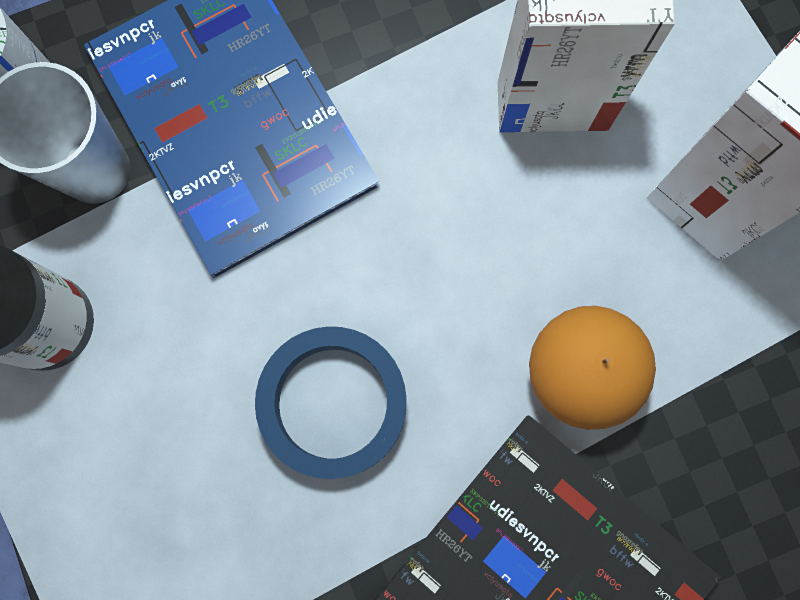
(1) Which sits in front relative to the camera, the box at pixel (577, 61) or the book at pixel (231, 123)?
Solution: the box
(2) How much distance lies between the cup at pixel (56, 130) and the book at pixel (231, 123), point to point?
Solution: 4.8 inches
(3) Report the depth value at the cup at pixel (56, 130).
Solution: 24.7 inches
